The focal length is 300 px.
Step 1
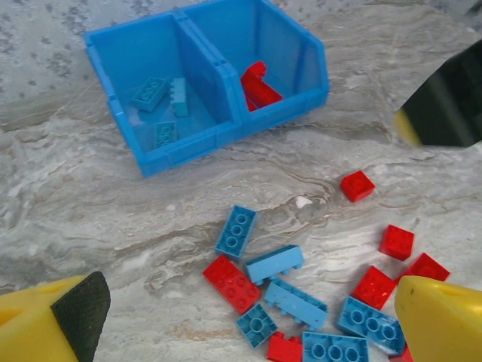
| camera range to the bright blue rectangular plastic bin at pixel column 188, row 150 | 0.402m |
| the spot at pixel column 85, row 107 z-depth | 0.518m |
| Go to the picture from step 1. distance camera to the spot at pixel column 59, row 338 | 0.072m |
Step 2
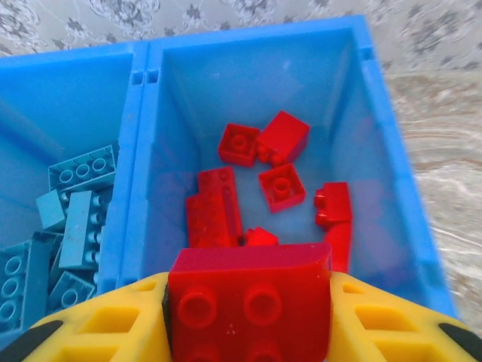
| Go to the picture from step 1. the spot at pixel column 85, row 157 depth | 0.452m |
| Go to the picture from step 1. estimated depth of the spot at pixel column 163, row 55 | 0.516m |
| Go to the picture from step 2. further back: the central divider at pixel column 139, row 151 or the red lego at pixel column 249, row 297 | the central divider |
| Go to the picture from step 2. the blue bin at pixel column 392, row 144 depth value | 0.160m |
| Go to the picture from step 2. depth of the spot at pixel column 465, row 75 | 0.308m |
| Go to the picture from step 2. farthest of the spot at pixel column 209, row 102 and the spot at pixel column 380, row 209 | the spot at pixel column 209, row 102 |
